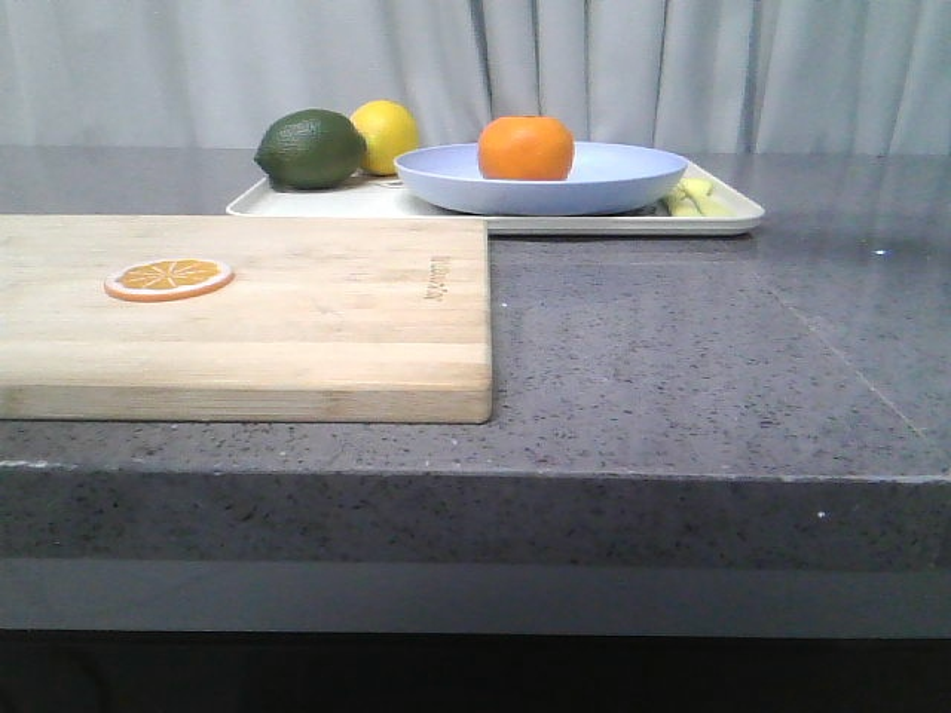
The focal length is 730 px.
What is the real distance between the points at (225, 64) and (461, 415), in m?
0.703
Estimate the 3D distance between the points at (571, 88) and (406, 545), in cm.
66.2
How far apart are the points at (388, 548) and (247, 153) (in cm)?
69.7
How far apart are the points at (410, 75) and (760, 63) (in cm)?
39.6
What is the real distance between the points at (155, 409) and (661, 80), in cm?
69.8
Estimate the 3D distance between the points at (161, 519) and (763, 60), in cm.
81.7
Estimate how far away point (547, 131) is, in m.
0.534
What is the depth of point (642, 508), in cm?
24.9
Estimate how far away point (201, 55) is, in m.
0.817
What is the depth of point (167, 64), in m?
0.806
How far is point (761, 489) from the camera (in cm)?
24.5
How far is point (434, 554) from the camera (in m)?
0.258
